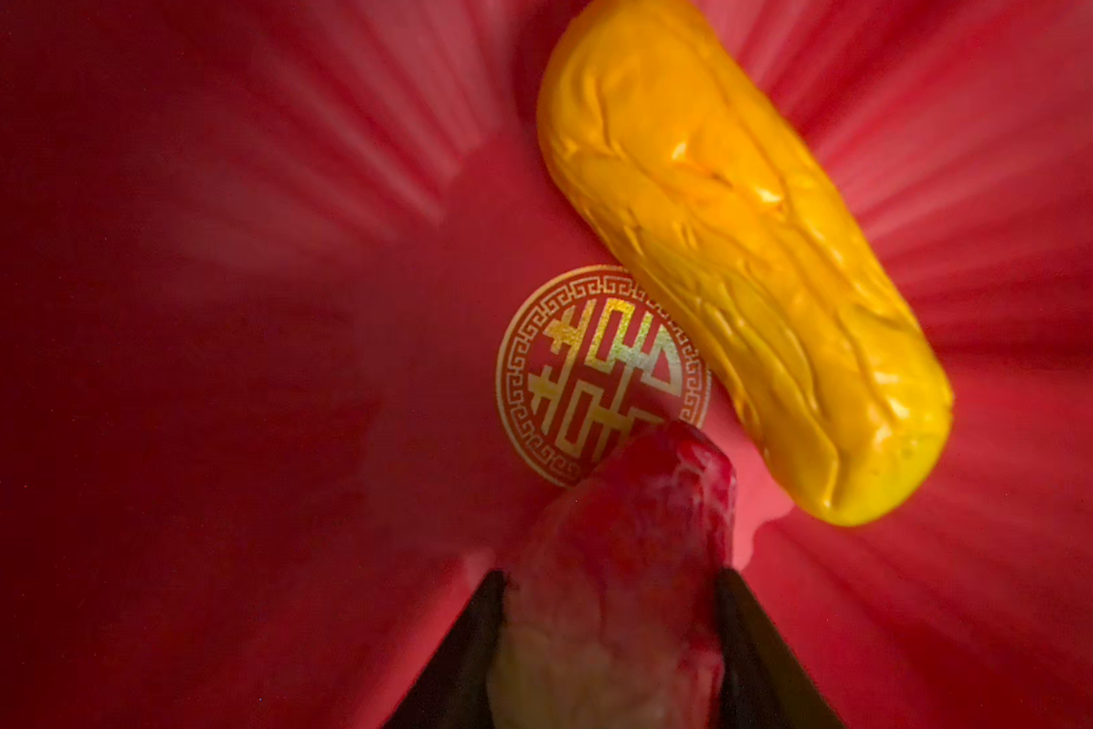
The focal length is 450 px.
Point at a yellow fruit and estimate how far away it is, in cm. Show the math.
Pixel: (681, 164)
Endpoints: (573, 20), (918, 485)
Apparent size = √((918 − 573)² + (485 − 20)²) = 579 px
True size ≈ 11.1 cm
Distance = focal length × true size / apparent size = 450 × 11.1 / 579 = 8.6 cm
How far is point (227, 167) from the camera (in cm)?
8.8
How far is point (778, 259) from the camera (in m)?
0.08
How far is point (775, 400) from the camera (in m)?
0.10
